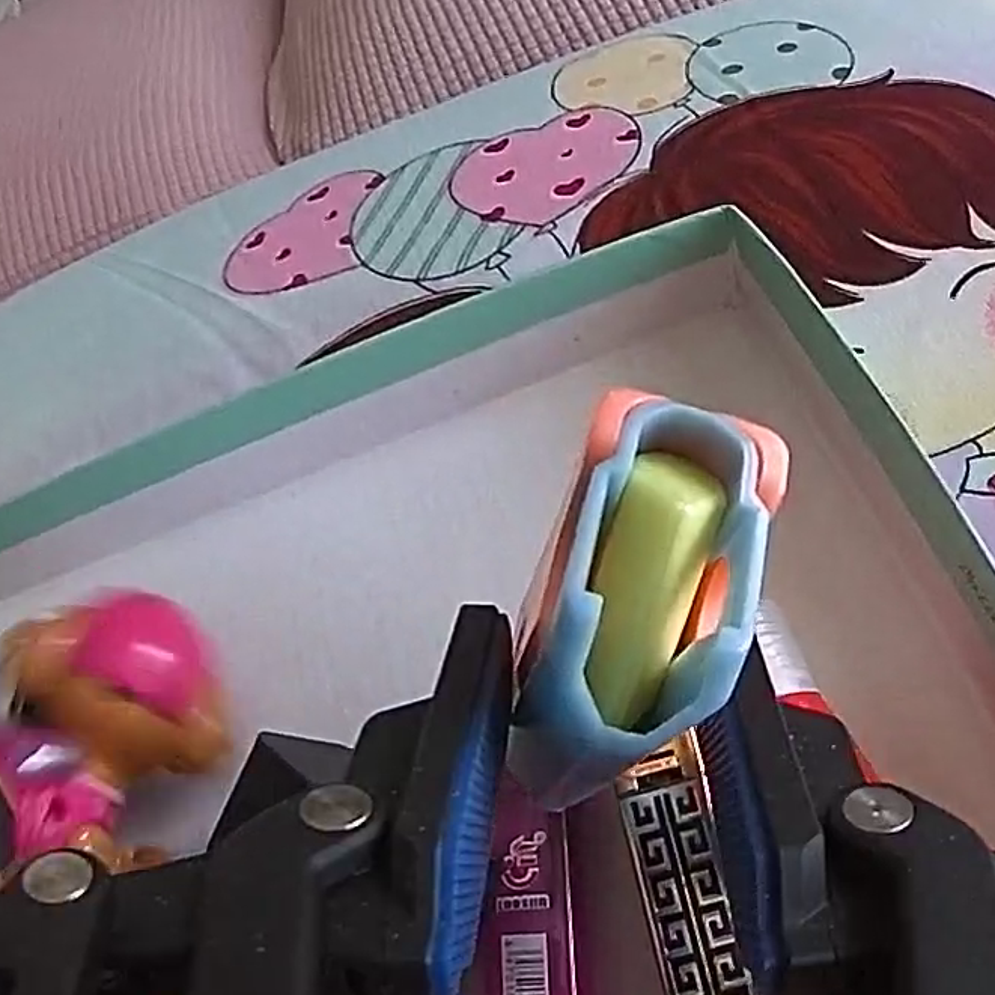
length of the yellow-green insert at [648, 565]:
3.0 cm
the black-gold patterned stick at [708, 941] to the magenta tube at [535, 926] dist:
3.1 cm
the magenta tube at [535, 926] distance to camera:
13.9 cm
